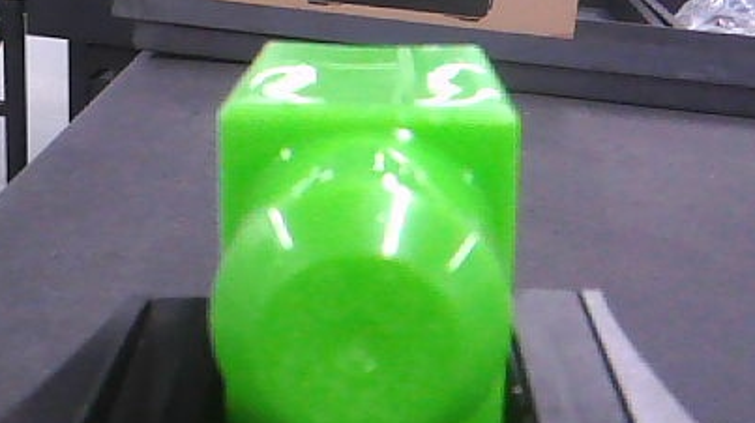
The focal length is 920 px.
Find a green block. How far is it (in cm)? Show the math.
Position in the image: (371, 160)
Edges: (212, 308), (510, 320)
Span in the image = sqrt((510 - 212)^2 + (320 - 308)^2) = 298 px
Physical span ≈ 3.0 cm
Distance = focal length * physical span / span in the image = 920 * 3.0 / 298 = 9.3 cm
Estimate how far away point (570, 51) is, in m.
1.103
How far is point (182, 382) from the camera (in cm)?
9.7
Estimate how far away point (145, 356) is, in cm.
9.8
